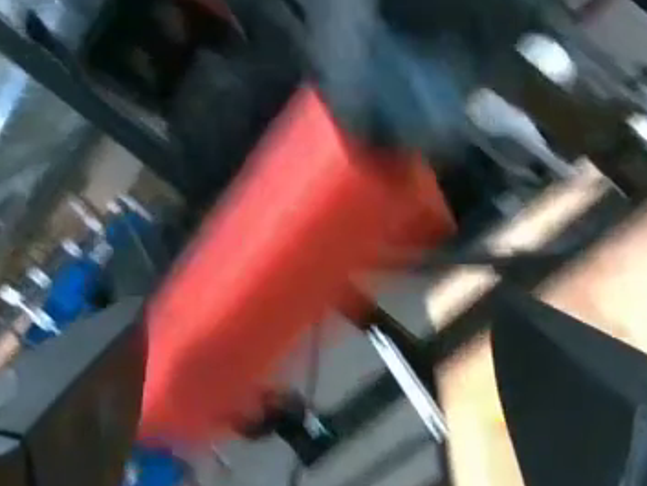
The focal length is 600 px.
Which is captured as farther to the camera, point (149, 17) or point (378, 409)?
point (378, 409)

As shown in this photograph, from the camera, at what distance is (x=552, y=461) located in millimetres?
84

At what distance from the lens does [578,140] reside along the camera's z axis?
698 millimetres

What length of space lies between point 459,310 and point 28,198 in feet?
13.588

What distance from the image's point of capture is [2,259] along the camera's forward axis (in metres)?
3.870

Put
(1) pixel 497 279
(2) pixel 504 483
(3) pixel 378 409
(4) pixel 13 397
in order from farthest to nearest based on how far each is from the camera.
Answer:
(3) pixel 378 409
(1) pixel 497 279
(2) pixel 504 483
(4) pixel 13 397

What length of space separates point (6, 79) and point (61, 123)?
0.506 metres

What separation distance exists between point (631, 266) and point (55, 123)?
441.7cm

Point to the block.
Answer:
[285,287]

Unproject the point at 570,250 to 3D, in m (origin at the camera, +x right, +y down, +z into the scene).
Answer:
(0.296, 0.008, 0.774)

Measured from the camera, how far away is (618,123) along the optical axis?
702 mm

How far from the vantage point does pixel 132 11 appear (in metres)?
0.180

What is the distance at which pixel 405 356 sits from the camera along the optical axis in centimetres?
86.4

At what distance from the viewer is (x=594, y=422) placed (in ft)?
0.250

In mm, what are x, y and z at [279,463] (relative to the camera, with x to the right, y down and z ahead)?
(-246, 1169, 3207)

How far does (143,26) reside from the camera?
7.21 inches

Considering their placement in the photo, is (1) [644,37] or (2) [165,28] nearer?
(2) [165,28]

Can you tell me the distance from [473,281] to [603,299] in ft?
0.779
